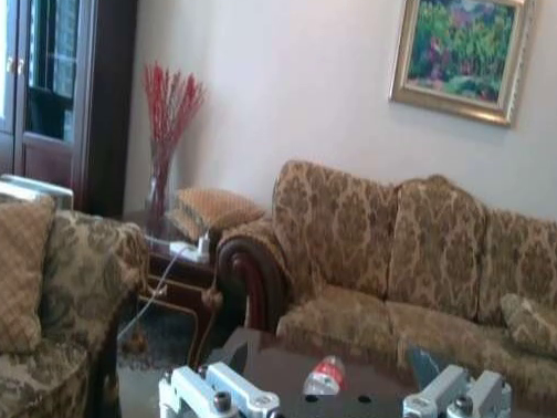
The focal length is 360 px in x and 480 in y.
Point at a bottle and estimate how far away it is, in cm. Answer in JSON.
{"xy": [325, 379], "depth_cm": 87.5}
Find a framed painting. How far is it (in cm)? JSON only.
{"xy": [465, 31], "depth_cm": 228.0}
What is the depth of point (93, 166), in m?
2.223
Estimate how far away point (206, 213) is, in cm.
196.0
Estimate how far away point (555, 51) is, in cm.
225.7
